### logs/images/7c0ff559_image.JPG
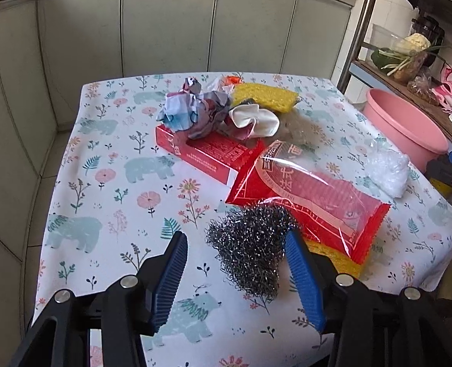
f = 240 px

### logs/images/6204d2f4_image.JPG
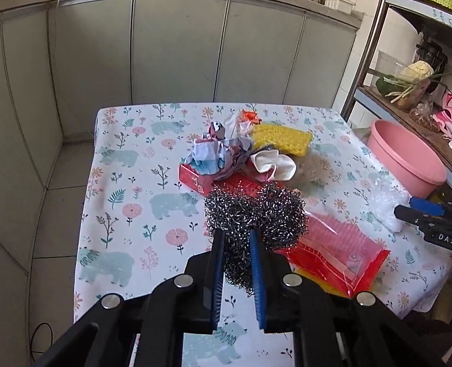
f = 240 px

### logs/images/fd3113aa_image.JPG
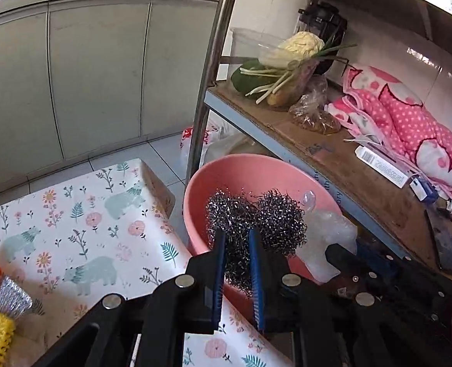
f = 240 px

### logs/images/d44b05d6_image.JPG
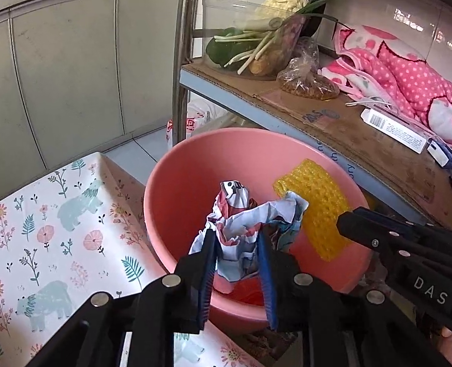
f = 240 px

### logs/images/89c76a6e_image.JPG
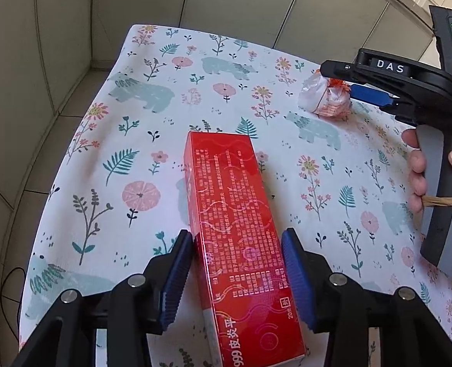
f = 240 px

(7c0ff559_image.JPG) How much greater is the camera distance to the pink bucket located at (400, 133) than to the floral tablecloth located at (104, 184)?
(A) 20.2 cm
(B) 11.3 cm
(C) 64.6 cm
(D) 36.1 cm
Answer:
B
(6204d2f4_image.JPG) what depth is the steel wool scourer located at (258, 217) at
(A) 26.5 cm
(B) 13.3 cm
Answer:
B
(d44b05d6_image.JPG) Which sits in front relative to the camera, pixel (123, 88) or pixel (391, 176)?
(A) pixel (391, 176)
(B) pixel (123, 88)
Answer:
A
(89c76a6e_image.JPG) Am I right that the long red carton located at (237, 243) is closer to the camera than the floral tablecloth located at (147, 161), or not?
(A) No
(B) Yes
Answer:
B
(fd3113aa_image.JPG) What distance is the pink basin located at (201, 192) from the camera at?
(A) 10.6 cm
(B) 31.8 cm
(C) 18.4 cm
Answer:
B
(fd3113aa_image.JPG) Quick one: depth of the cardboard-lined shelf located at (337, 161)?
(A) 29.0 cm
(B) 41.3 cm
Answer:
B
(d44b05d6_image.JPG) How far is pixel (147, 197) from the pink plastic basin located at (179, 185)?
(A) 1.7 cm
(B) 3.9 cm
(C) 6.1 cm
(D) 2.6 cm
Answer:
C
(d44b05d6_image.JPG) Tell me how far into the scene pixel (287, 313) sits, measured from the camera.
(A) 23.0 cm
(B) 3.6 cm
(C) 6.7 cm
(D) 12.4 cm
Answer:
C
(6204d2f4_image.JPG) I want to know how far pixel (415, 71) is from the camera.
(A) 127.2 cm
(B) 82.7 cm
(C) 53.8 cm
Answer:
C
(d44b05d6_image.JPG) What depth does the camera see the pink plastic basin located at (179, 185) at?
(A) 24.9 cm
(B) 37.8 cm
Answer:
A
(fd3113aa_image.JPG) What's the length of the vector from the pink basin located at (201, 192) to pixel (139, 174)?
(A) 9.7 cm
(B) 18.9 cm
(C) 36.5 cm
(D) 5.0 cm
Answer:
A
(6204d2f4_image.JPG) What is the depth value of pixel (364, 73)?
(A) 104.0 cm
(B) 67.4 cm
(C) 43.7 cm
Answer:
B
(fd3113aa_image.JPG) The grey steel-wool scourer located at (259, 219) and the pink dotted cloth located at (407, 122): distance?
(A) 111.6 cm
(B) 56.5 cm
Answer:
B
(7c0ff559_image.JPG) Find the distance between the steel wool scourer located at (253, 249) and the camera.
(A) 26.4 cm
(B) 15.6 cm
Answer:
B
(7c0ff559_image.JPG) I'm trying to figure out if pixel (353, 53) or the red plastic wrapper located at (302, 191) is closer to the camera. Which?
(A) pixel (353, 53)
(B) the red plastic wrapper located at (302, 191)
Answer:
B
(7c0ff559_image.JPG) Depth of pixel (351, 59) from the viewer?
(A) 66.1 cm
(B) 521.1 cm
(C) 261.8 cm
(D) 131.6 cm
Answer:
A
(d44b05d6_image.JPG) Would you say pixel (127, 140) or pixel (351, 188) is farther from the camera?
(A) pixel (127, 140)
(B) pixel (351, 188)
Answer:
A
